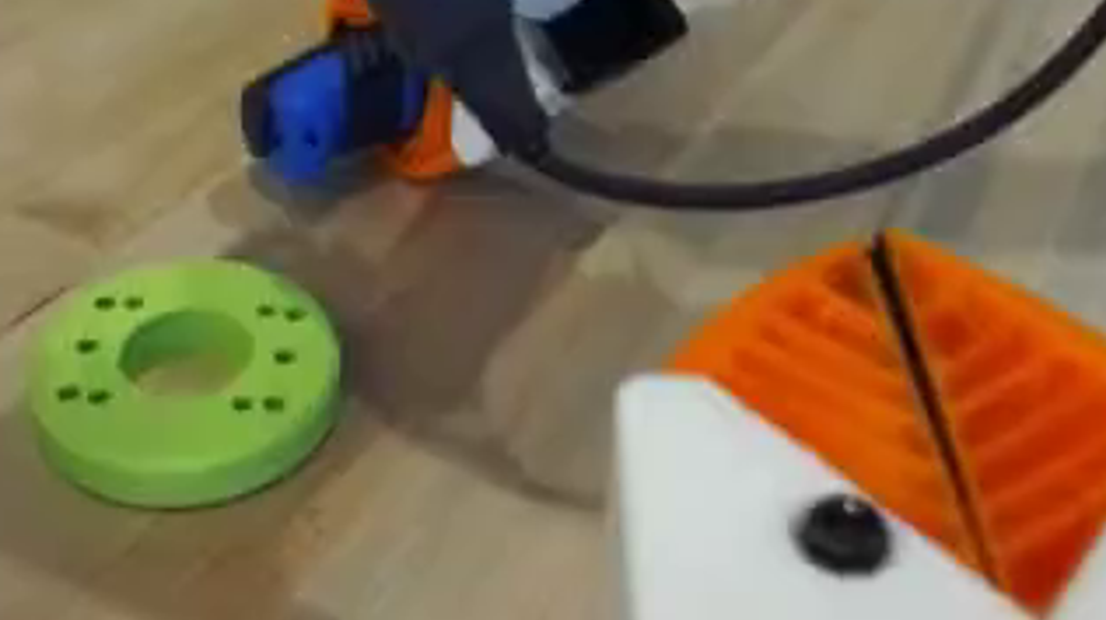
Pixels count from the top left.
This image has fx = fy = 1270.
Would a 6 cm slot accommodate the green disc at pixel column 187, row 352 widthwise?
no
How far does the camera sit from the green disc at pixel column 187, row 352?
39.4 cm
